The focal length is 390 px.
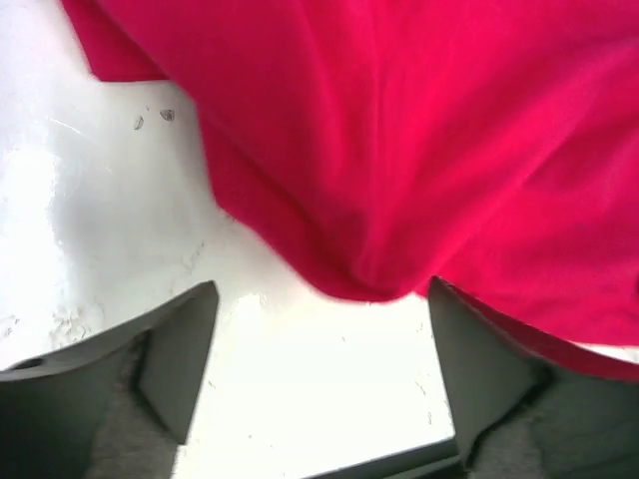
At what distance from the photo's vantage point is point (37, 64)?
0.134 m

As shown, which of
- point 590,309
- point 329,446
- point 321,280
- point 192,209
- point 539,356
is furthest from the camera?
point 590,309

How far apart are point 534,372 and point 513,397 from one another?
1.2 centimetres

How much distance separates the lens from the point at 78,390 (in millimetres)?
67

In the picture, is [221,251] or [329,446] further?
[329,446]

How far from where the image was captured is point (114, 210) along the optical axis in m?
0.152

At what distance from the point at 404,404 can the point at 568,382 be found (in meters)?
0.191

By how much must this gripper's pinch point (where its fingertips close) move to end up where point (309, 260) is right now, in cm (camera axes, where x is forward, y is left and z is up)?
(3.3, 0.6, 0.9)

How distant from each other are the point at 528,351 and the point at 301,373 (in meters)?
0.139

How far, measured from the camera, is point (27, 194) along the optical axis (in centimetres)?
13.9

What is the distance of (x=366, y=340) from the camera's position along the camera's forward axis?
0.714 feet

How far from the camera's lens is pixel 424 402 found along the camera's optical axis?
246 millimetres

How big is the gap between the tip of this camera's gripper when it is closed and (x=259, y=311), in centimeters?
5.0

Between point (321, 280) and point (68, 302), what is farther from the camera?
point (321, 280)

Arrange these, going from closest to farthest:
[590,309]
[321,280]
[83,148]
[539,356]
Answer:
[539,356] → [83,148] → [321,280] → [590,309]

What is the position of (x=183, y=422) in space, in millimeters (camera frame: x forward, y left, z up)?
(115, 42, -54)

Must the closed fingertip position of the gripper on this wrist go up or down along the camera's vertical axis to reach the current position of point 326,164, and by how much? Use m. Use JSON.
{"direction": "up", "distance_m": 0.051}

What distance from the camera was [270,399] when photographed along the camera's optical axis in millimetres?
196

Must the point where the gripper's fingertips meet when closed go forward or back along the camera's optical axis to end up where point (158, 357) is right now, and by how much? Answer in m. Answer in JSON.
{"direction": "back", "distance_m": 0.052}

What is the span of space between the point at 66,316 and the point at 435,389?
8.19 inches

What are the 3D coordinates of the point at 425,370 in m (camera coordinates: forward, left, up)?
(0.242, -0.062, -0.081)

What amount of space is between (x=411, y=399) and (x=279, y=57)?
0.671ft

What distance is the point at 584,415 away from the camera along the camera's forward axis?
0.061 meters

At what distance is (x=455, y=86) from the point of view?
20.4 cm

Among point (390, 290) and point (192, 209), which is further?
point (390, 290)

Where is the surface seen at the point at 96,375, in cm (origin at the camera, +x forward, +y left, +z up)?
(7.2, 4.2, -2.5)

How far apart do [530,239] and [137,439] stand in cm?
24.5
